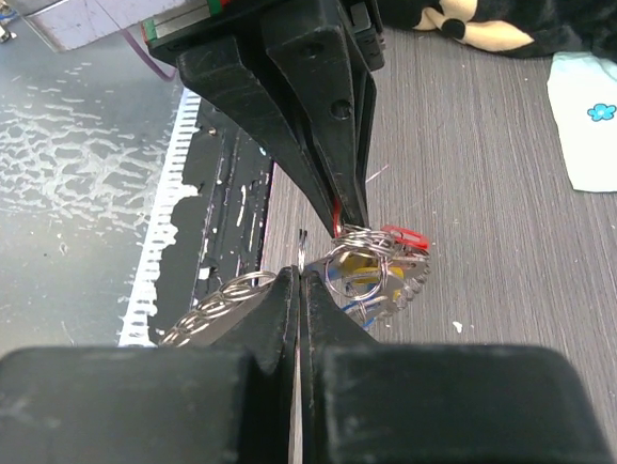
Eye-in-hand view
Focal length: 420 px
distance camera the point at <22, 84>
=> Around 0.57 m
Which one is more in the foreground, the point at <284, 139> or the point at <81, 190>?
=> The point at <284, 139>
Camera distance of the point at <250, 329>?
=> Around 0.09 m
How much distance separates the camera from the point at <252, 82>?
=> Around 0.13 m
